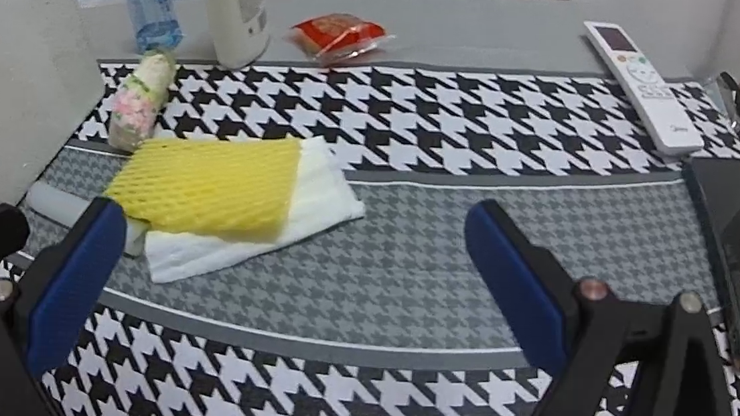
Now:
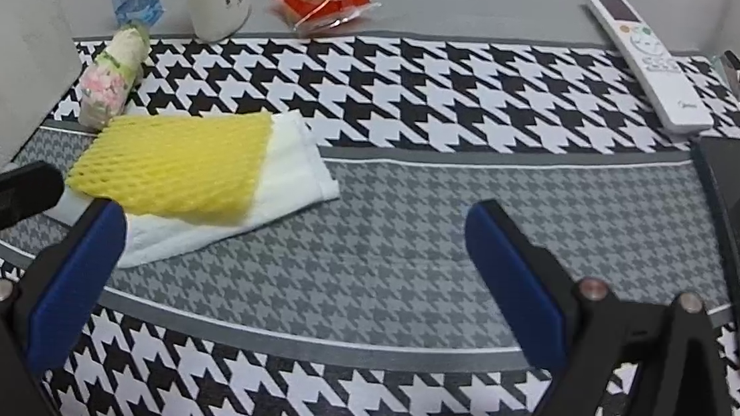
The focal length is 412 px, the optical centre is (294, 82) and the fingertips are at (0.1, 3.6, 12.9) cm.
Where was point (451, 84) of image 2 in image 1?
[462, 112]
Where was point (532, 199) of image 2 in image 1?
[538, 217]
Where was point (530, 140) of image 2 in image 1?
[535, 163]
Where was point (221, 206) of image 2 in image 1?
[259, 225]
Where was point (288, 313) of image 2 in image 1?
[323, 321]
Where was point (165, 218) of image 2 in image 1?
[202, 236]
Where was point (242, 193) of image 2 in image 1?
[279, 212]
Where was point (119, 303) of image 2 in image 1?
[158, 316]
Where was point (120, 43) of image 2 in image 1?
[148, 68]
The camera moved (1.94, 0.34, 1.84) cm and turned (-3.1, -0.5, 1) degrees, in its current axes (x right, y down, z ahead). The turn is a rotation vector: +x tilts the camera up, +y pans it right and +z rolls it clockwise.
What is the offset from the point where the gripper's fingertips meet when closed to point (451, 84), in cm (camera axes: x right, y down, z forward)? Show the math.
Same point in image 1: (462, 112)
Lens distortion: too large to triangulate
Depth by eye ≈ 26.4 cm
Right of the camera ≈ 10.7 cm
Down from the camera ≈ 0.1 cm
Offset = (right, down, depth) - fingertips = (10.7, 0.1, 26.4) - (0.1, 3.6, 12.9) = (10.6, -3.5, 13.5) cm
Between the fingers? no
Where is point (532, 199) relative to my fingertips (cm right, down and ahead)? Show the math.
Same point in image 1: (538, 217)
Lens distortion: too large to triangulate
Depth by eye ≈ 18.3 cm
Right of the camera ≈ 12.5 cm
Down from the camera ≈ 6.1 cm
Offset = (right, down, depth) - fingertips = (12.5, 6.1, 18.3) - (0.1, 3.6, 12.9) = (12.4, 2.5, 5.4) cm
Between the fingers? no
